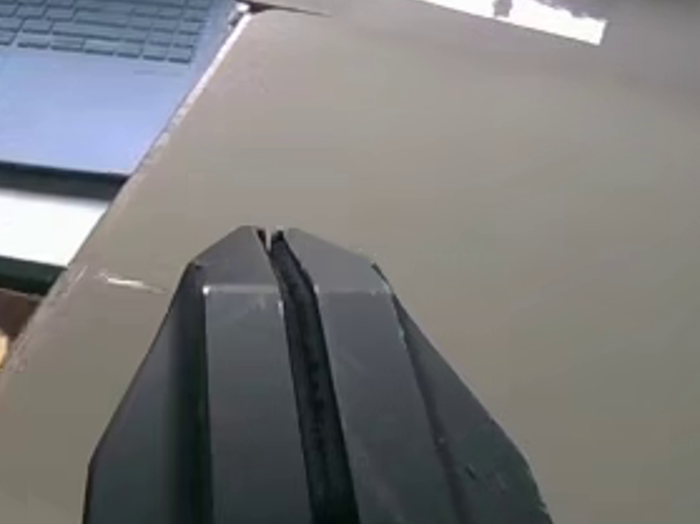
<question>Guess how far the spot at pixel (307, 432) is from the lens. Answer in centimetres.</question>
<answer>7.0</answer>
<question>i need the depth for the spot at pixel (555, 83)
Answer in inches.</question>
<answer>10.9</answer>
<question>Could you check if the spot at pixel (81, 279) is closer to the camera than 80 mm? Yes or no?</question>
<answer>No.</answer>
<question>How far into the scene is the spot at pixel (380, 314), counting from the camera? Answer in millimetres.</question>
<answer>80</answer>
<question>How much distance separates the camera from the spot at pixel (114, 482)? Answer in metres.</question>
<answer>0.068</answer>
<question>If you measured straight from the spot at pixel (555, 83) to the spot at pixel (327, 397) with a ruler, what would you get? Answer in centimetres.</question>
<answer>22.0</answer>
